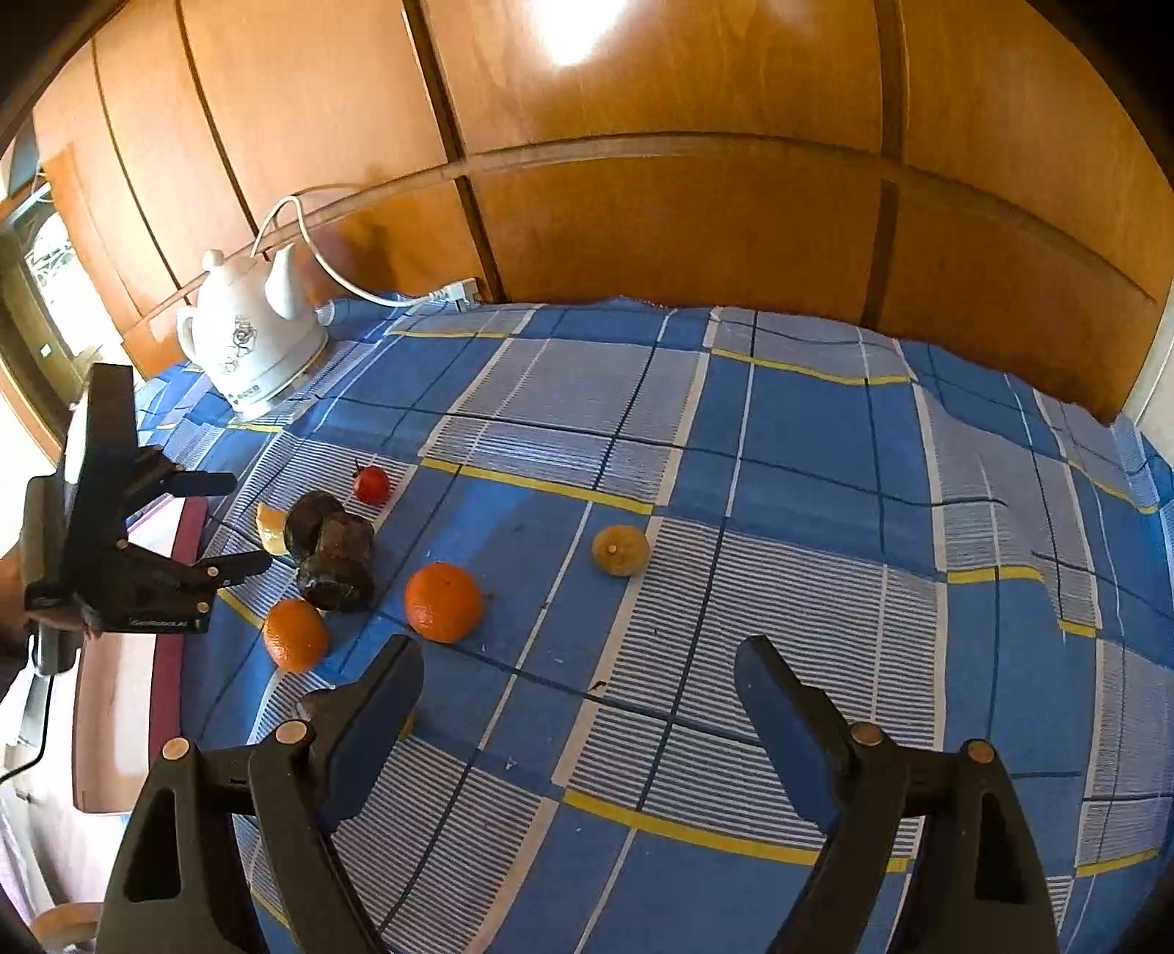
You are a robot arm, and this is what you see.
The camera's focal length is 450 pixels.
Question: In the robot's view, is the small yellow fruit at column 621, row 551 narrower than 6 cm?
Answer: Yep

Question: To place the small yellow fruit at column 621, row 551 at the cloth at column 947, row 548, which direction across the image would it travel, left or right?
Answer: right

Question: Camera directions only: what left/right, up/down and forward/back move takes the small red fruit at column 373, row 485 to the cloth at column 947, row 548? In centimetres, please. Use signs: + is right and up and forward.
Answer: [+34.7, -3.8, -8.1]

